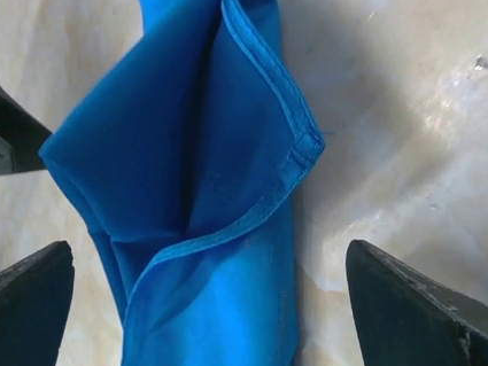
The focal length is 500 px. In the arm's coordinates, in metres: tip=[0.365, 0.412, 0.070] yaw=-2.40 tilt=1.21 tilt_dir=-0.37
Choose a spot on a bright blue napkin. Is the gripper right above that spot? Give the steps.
Bright blue napkin: pixel (180, 154)
Going straight down, the gripper lands at: (312, 251)
Gap right in the picture ~ -0.033 m
Gap up in the picture ~ 0.036 m
Picture right, in the arm's axes = (cos(yaw), sin(yaw)) = (cos(-2.40), sin(-2.40)) = (-0.737, -0.675)
Picture up, in the arm's axes = (-sin(yaw), cos(yaw)) = (0.675, -0.737)
Move = gap right * picture right + gap up * picture up = -0.033 * (-0.737, -0.675) + 0.036 * (0.675, -0.737) = (0.049, -0.004) m
Target = tip + move = (0.365, 0.412) + (0.049, -0.004) = (0.414, 0.408) m
Length of the move = sqrt(0.049**2 + (-0.004)**2) = 0.049 m
Lined up (within 0.02 m)? 0.049 >= 0.02, so no
